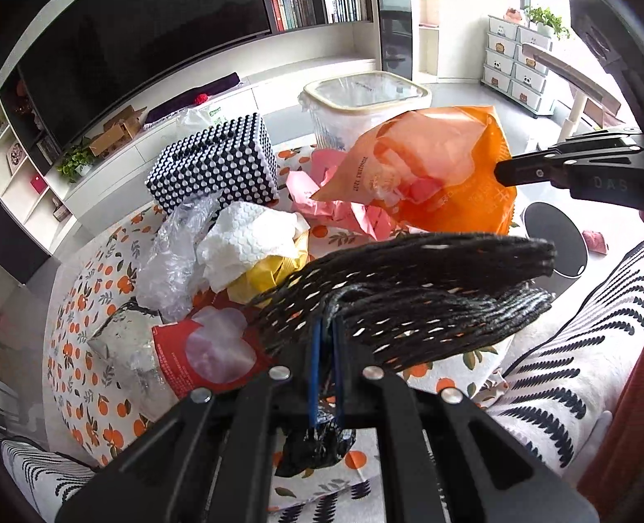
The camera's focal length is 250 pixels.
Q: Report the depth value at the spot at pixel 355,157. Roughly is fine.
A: 16 centimeters.
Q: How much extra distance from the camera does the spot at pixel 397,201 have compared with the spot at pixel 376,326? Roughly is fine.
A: 5 centimeters.
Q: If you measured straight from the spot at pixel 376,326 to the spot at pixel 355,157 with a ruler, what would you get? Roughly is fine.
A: 11 centimeters.
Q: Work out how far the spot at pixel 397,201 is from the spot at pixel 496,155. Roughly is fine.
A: 8 centimeters.
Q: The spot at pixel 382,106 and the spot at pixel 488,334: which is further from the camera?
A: The spot at pixel 382,106.
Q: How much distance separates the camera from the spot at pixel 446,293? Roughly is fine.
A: 13 centimeters.
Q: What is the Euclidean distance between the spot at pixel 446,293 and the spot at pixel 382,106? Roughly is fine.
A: 22 centimeters.
